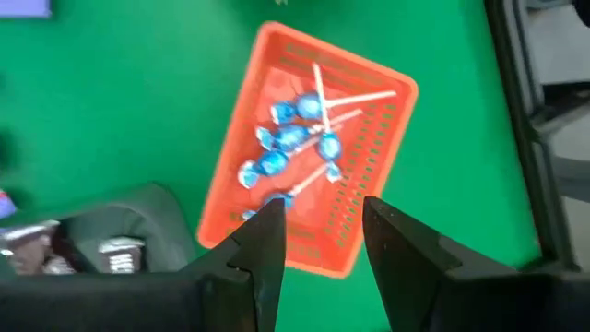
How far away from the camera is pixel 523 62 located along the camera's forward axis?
0.266 meters

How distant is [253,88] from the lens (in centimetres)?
20.3

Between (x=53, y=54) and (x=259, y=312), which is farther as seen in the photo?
(x=53, y=54)

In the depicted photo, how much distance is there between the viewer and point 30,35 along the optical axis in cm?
21.3

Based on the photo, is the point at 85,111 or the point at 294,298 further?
the point at 294,298

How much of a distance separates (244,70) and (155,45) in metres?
0.069

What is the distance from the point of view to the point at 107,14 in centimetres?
21.8

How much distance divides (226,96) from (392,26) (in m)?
0.153

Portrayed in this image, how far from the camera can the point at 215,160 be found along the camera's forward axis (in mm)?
250

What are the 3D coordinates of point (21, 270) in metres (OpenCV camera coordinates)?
(-0.195, 0.076, 0.214)

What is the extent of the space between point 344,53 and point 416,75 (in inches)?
4.10

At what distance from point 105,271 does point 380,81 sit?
262mm

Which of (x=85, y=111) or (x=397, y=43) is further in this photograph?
(x=397, y=43)

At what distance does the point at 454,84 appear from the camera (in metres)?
0.275

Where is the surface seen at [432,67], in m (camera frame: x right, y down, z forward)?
(0.125, -0.087, 0.268)

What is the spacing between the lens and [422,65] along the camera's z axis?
266 mm

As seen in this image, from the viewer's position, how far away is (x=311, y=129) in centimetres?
24.6
